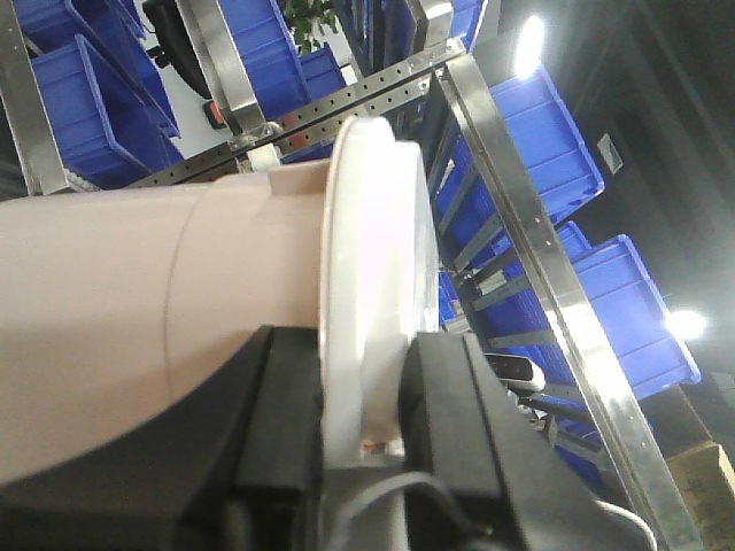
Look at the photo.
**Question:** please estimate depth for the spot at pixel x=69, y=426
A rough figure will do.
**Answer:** 11 centimeters

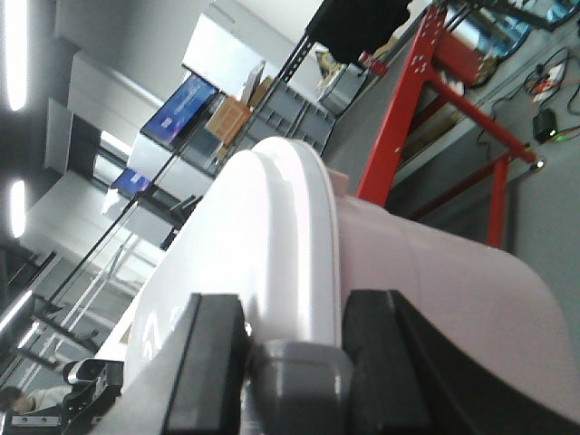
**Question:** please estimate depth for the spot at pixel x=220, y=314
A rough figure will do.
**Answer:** 10 centimeters

